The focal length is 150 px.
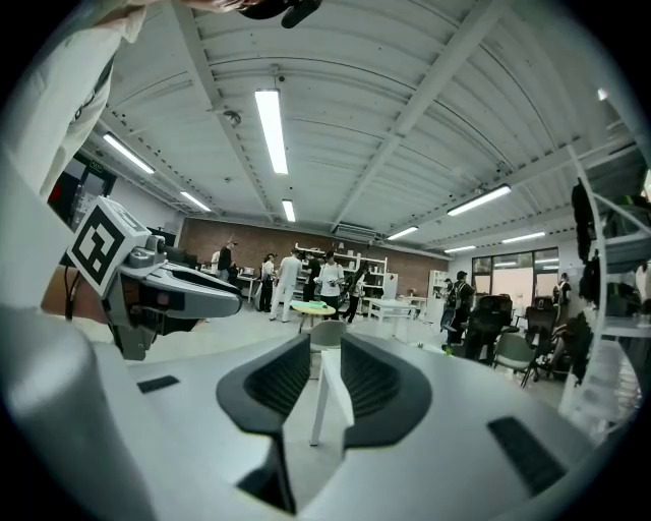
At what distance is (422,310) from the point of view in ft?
16.076

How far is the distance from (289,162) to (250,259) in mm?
3492

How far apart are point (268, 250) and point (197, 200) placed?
2517 millimetres

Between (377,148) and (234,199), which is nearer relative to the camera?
(377,148)

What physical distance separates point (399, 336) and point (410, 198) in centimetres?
300.2

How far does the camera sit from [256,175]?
8.664ft

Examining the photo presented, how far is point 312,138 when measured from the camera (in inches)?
67.59

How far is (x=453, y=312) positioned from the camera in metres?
2.422

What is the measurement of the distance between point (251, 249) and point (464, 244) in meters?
6.969

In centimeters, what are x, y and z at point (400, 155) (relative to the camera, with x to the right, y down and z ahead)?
(104.6, -142.4, 174.9)

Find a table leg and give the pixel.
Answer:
(319, 407)

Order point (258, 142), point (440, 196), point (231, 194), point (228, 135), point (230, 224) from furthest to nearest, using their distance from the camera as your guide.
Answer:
point (230, 224)
point (231, 194)
point (440, 196)
point (258, 142)
point (228, 135)

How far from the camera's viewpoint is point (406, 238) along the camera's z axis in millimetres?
5000

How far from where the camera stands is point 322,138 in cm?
170.1

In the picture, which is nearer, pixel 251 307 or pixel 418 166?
pixel 418 166

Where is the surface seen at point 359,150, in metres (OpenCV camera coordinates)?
(0.483, -1.486, 1.816)

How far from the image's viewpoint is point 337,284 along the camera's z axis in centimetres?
270.4

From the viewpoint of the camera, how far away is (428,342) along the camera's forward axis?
2694 millimetres
